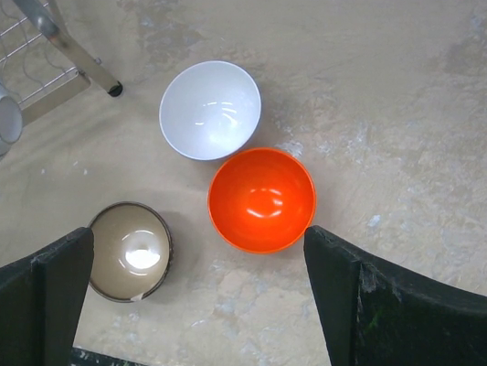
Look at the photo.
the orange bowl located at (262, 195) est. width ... 0.113 m
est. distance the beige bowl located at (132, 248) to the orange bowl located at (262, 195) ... 0.176 m
